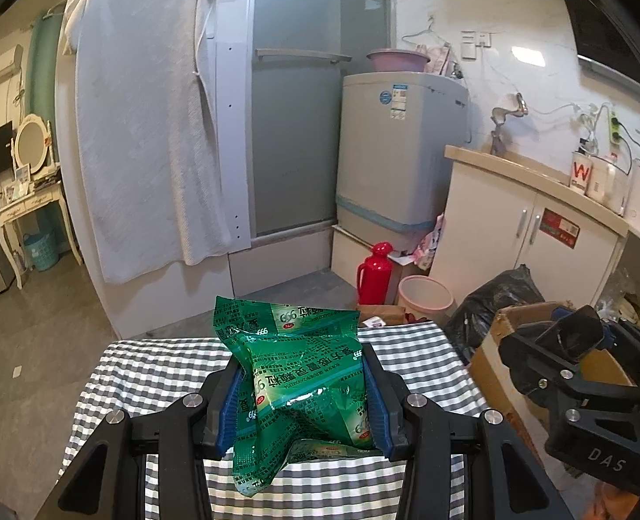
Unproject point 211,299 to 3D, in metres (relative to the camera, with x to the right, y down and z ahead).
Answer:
(-0.504, 0.178, 1.182)

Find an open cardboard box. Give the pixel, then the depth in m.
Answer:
(498, 375), 0.291 m

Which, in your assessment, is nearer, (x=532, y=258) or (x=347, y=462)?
(x=347, y=462)

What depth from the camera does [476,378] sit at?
0.343 metres

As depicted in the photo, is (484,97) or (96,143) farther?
(484,97)

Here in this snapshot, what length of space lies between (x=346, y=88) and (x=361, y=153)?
1.082ft

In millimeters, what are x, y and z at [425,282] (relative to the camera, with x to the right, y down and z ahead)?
(453, 92, 1099)

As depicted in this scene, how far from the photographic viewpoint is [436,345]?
1.264 ft

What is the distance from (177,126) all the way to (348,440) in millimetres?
984

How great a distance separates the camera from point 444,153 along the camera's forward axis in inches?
38.56

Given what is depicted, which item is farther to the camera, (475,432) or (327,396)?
(327,396)

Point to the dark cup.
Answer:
(575, 334)

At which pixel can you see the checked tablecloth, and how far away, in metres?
[151, 375], 0.304 metres

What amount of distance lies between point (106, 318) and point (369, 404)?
1.522 m

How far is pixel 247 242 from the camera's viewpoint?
1.217 metres

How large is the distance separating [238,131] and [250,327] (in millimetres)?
1061

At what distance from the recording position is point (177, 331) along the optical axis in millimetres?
1066

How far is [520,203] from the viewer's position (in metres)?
0.716

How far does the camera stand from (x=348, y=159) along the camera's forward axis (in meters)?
1.209

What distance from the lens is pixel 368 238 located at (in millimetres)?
1251
